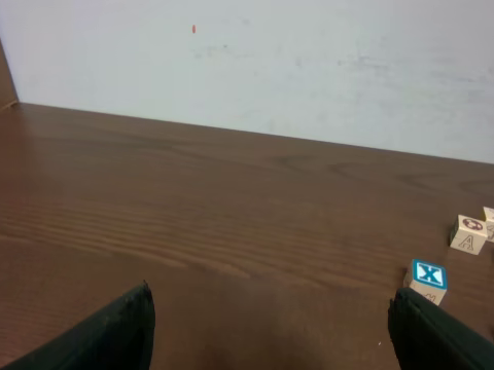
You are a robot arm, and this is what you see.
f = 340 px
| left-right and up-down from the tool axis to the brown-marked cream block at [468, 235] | right by 8.6 inches / down by 5.5 inches |
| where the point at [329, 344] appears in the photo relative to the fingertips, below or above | below |
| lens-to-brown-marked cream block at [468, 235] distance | 14.5 inches |
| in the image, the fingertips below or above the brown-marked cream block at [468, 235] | below |
